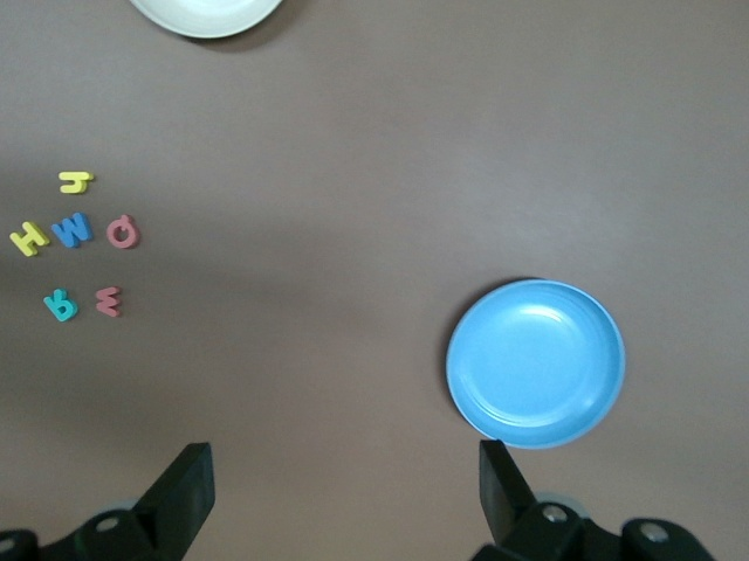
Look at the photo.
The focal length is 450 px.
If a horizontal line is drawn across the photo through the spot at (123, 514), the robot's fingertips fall above it.
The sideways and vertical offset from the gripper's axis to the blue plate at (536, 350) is 199mm to the right and 60mm down.
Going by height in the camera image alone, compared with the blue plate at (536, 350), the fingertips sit lower.
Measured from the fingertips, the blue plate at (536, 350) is 409mm away.
